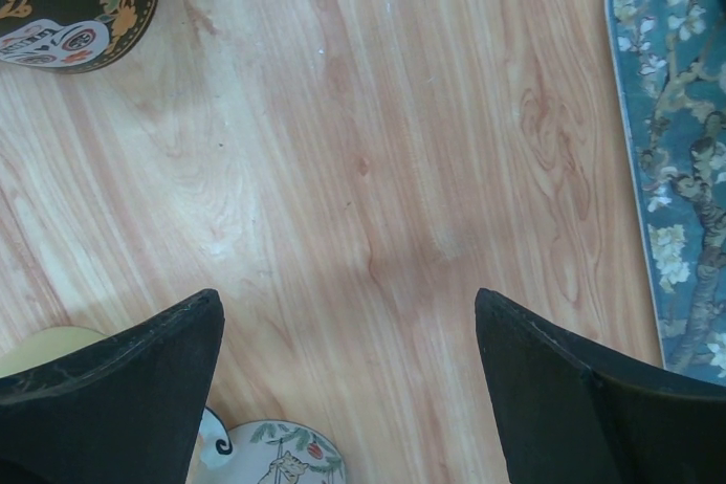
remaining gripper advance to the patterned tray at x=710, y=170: 4.5 inches
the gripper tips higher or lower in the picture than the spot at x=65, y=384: higher
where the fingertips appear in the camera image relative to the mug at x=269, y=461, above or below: above
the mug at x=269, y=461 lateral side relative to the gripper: left
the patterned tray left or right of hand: right
